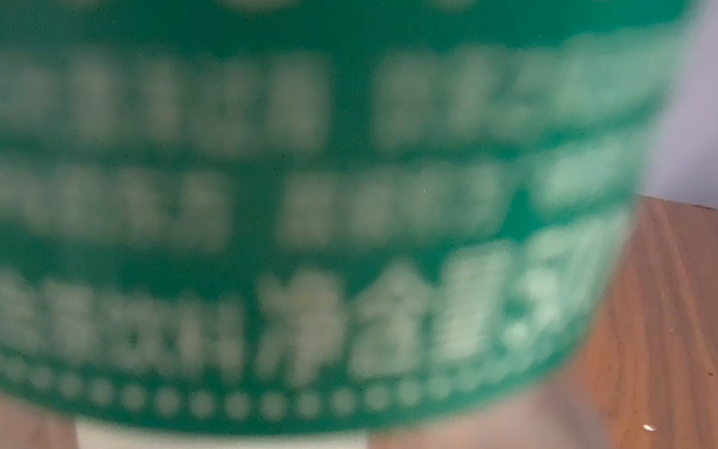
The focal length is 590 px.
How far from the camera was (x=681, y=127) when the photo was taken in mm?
558

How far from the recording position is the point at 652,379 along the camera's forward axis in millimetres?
311

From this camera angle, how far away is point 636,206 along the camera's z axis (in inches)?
17.89

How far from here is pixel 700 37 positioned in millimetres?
499
